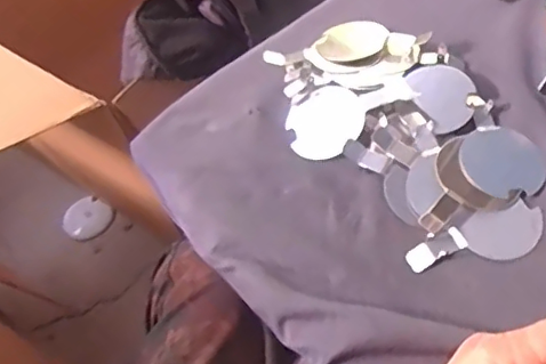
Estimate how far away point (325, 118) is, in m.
0.449
